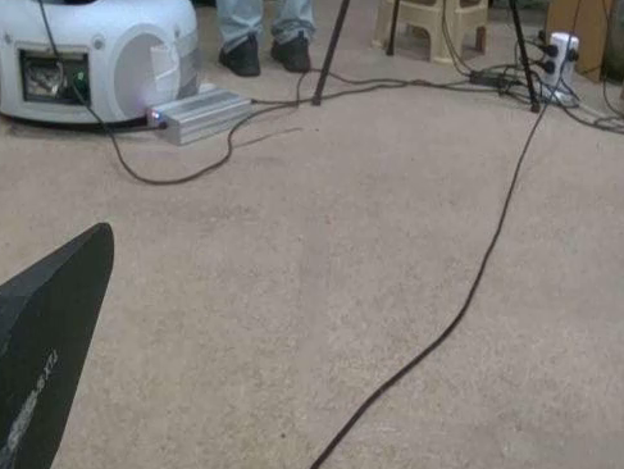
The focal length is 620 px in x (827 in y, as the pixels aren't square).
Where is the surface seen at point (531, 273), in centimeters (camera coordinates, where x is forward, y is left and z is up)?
(109.1, -38.9, -5.2)

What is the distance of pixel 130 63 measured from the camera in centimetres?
148.3

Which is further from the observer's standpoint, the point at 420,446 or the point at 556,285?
the point at 556,285

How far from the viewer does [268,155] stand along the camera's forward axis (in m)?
1.452

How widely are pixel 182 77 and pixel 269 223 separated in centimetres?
56.2

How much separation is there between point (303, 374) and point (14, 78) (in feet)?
3.337

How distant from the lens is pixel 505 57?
91.18 inches

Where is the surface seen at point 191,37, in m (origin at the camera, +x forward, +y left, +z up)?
(1.641, 0.318, 0.391)

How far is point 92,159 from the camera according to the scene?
54.58 inches

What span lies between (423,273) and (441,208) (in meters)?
0.235

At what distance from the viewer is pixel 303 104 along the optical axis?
68.91 inches

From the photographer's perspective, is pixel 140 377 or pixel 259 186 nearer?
pixel 140 377

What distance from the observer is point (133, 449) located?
73.1cm

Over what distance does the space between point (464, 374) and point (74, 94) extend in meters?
1.059

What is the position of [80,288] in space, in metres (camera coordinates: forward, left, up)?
(0.113, 0.042, -0.007)

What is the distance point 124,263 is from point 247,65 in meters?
1.036

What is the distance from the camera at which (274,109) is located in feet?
5.608

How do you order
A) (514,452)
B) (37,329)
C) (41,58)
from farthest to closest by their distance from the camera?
1. (41,58)
2. (514,452)
3. (37,329)

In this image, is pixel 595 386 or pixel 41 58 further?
pixel 41 58

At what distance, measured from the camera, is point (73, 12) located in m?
1.456

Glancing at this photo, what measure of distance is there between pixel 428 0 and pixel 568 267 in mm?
1410

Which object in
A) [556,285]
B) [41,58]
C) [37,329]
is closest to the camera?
[37,329]

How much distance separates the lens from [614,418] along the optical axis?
0.813 m
